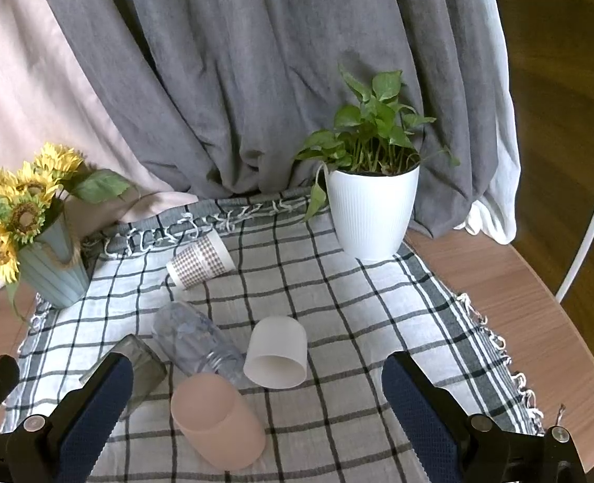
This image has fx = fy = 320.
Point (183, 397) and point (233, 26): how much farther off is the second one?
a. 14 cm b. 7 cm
a

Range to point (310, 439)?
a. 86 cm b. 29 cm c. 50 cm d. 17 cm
b

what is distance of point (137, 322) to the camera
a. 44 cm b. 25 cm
a

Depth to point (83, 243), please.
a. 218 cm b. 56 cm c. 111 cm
b

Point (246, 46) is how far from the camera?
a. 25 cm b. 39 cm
b

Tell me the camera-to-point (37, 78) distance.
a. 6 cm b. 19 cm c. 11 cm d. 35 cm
d

